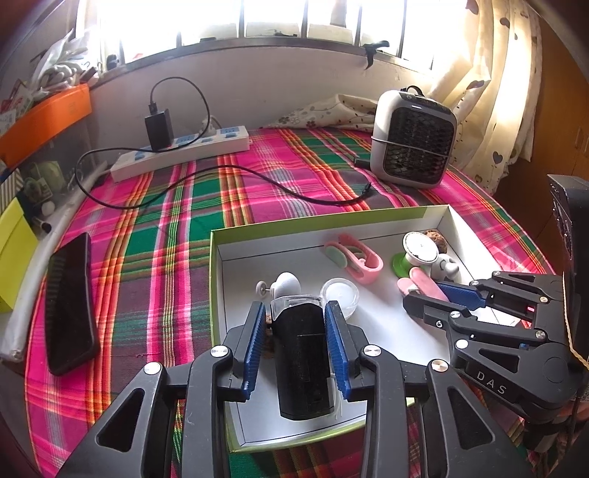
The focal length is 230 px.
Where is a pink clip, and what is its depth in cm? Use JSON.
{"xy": [364, 269], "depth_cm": 16.3}
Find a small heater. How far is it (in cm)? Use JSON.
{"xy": [414, 135], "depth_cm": 23.2}
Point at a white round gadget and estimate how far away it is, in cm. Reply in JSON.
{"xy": [420, 248], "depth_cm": 16.1}
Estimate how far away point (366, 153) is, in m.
0.367
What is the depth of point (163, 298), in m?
0.159
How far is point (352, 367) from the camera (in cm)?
7.0
